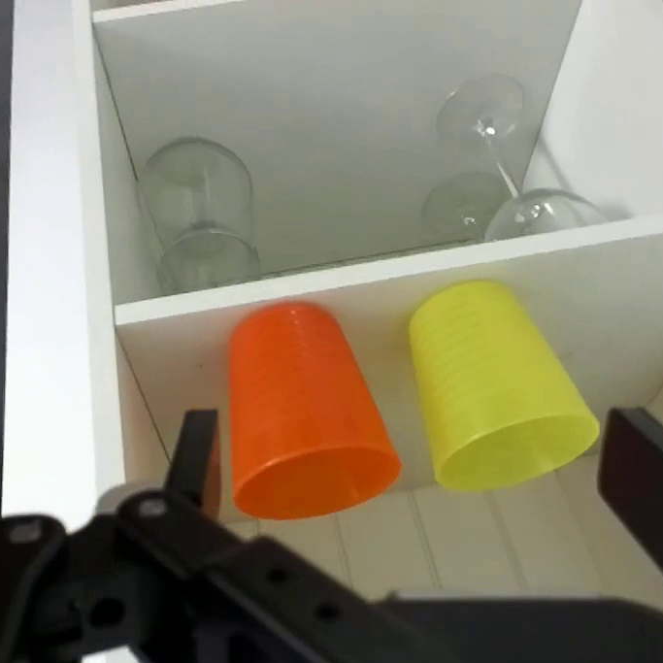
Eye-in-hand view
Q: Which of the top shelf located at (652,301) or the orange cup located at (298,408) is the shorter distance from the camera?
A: the orange cup
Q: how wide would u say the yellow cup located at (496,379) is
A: 7 centimeters
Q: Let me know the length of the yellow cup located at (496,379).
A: 10 centimeters
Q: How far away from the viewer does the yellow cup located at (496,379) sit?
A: 33 centimeters
